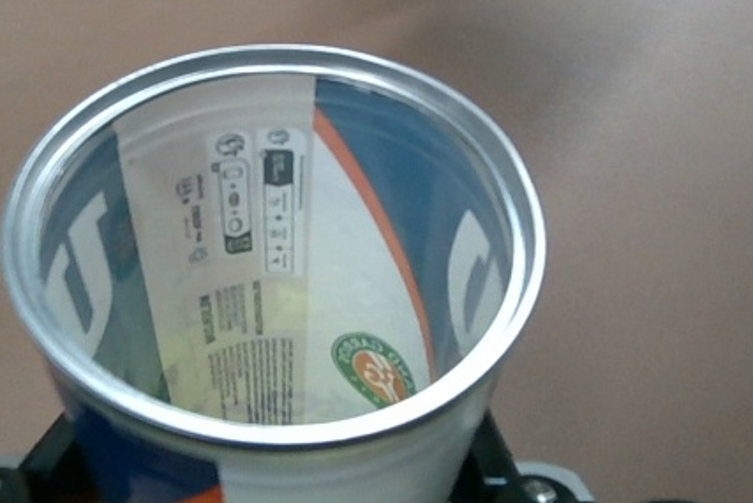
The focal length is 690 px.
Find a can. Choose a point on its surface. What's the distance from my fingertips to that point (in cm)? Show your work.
Where the fingertips would meet: pixel (283, 439), depth ≈ 16.4 cm
Can: pixel (272, 251), depth ≈ 15.1 cm
Forward = object depth − fingertip depth = 15.1 − 16.4 = -1.3 cm
Right of the fingertips ≈ -0.2 cm
Down from the fingertips ≈ -4.7 cm
Straight-line distance = √(forward² + right² + down²) = √((-1.3)² + (-0.2)² + (-4.7)²) = 4.9 cm
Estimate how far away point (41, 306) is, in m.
0.093
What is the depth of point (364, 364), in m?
0.168
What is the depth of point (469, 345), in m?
0.125
